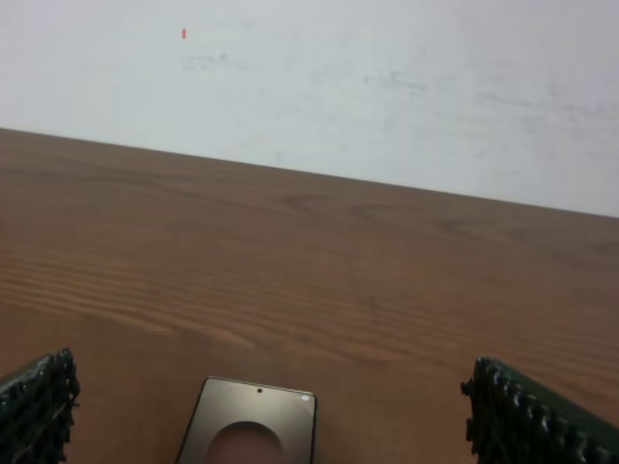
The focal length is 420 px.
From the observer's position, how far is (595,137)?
1.898 feet

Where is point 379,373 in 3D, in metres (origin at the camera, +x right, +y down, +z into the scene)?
(0.052, 0.106, 0.318)

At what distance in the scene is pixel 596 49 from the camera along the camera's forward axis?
0.527 meters

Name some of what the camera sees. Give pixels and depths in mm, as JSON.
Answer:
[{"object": "phone", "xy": [250, 419], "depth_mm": 257}]

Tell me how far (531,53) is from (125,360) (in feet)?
1.849

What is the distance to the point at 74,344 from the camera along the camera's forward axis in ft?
0.961

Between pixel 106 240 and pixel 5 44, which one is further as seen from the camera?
pixel 5 44

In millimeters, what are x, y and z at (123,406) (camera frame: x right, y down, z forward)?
(-119, 112, 259)

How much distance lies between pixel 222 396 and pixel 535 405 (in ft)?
0.751

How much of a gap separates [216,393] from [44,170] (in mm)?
410

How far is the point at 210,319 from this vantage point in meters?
0.338

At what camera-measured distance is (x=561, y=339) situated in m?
0.382

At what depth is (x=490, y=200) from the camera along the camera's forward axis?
62.6cm

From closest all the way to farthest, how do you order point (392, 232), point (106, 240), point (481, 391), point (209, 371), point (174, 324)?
1. point (481, 391)
2. point (209, 371)
3. point (174, 324)
4. point (106, 240)
5. point (392, 232)

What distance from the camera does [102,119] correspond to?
0.588 meters

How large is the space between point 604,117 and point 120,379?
2.093 feet

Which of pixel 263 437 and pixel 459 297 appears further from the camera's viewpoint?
pixel 459 297

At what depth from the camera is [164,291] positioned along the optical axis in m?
0.357
